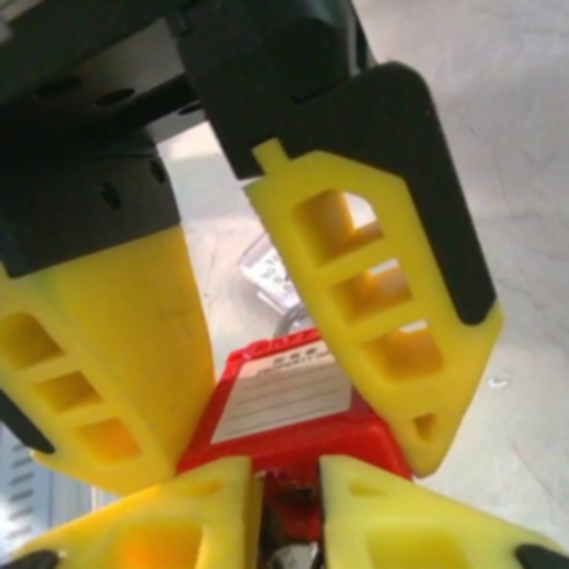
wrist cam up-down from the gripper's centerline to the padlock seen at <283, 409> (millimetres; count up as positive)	4
